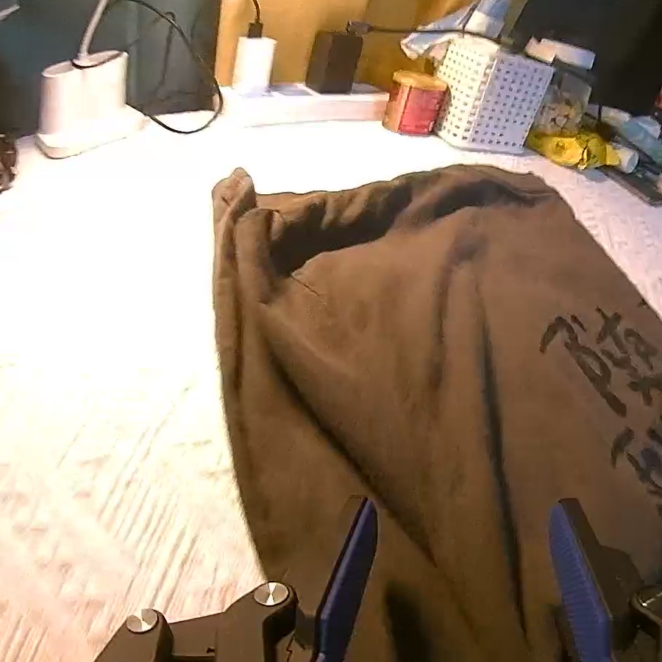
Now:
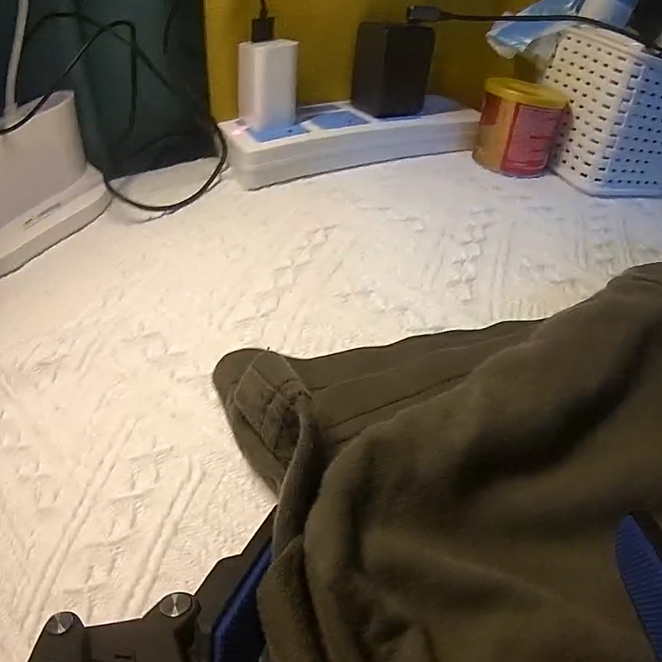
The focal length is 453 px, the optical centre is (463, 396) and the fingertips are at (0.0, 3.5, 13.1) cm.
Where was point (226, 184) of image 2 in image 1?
[218, 125]
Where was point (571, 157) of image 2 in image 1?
[448, 123]
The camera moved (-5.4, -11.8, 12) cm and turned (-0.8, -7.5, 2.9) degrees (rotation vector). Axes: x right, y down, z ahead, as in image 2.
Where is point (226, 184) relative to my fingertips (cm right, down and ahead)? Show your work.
Match in image 1: (218, 125)
Lens distortion: too large to triangulate
Depth by eye ≈ 22.2 cm
Right of the camera ≈ -14.2 cm
Down from the camera ≈ -12.6 cm
Offset = (right, down, depth) - fingertips = (-14.2, -12.6, 22.2) - (0.0, 3.5, 13.1) = (-14.2, -16.1, 9.1) cm
Would the fingertips close on that exact spot? no
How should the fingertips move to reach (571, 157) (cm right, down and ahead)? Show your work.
Match in image 1: (448, 123)
Lens distortion: too large to triangulate
Depth by eye ≈ 28.3 cm
Right of the camera ≈ 7.7 cm
Down from the camera ≈ -17.0 cm
Offset = (right, down, depth) - fingertips = (7.7, -17.0, 28.3) - (0.0, 3.5, 13.1) = (7.7, -20.5, 15.2) cm
Would the fingertips close on that exact spot? no
